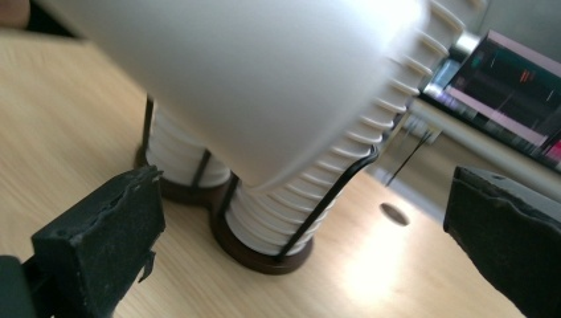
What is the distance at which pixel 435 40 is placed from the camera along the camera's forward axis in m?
0.165

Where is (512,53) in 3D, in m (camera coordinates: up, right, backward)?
(0.546, 1.212, -1.485)

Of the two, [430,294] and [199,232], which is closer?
[199,232]

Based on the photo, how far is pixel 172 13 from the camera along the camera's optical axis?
0.226 feet

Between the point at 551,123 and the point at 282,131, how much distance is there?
2.016 metres

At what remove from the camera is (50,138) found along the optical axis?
0.865 ft

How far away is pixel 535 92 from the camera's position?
1.487 m

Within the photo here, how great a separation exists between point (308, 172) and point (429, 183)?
1.522 meters

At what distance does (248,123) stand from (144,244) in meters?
0.042

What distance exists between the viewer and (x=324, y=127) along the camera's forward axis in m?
0.075

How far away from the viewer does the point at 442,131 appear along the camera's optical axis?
56.61 inches

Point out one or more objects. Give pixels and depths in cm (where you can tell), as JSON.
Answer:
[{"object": "light wooden table", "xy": [66, 133], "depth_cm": 27.8}, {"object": "dark wire holder", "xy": [265, 259]}, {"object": "blurred white paper cup", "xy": [252, 80], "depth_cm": 7.3}]

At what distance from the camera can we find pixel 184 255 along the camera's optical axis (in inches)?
8.86

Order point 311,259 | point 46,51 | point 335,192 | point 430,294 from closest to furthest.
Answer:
point 335,192 < point 311,259 < point 430,294 < point 46,51

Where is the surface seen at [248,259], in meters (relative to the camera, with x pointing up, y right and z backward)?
(-0.083, -0.026, -0.237)

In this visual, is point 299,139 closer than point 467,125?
Yes

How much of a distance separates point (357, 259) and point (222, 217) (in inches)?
6.33

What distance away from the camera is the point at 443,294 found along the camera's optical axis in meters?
0.334
